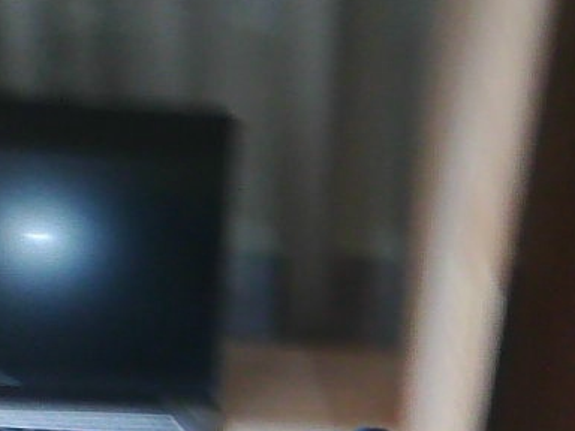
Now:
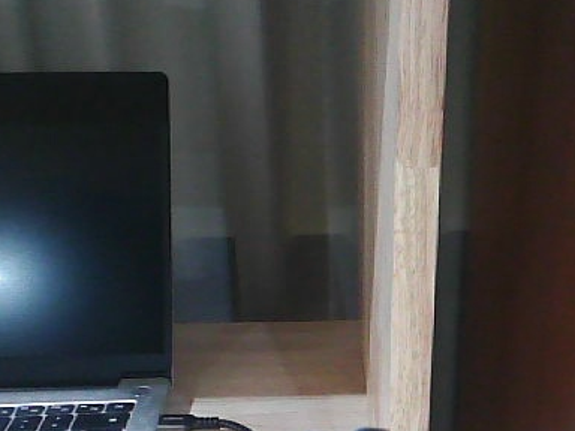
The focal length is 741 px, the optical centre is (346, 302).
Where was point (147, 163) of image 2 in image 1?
[209, 194]
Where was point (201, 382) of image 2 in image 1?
[243, 409]
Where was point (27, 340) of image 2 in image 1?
[83, 356]
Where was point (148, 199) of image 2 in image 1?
[208, 229]
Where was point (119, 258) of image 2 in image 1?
[175, 284]
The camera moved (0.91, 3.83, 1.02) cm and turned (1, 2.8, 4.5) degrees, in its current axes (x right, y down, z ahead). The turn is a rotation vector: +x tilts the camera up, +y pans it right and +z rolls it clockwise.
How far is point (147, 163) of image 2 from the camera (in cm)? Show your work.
Match in image 1: (209, 194)
Lens distortion: small
Without the rotation = (209, 194) rotated by (-1, -2.8, -4.5) degrees = (164, 219)
Shift in y = 219 - 163 = 56 px
Pixels from centre = 219 - 302 = -83 px
Depth = (focal length * move down - pixels from centre * move ahead) / shift = (741 * 3.83 - (-83) * 1.02) / 56 = (2838.03 - (-84.66)) / 56 = 2922.69 / 56 = 52.2 cm
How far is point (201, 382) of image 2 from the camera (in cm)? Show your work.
Match in image 1: (243, 409)
Lens distortion: small
Without the rotation = (243, 409) rotated by (-1, -2.8, -4.5) degrees = (215, 432)
Shift in y = 432 - 382 = 50 px
Pixels from centre = 432 - 302 = 130 px
Depth = (focal length * move down - pixels from centre * move ahead) / shift = (741 * 3.83 - 130 * 1.02) / 50 = (2838.03 - 132.6) / 50 = 2705.43 / 50 = 54.1 cm
